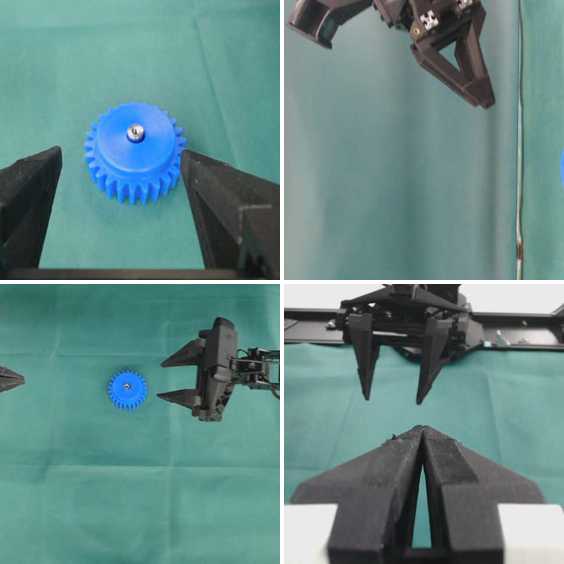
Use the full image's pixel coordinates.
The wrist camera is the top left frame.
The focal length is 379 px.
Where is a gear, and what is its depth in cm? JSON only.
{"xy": [133, 160], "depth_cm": 27.0}
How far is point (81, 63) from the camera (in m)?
0.366
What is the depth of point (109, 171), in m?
0.280
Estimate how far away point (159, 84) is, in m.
0.354
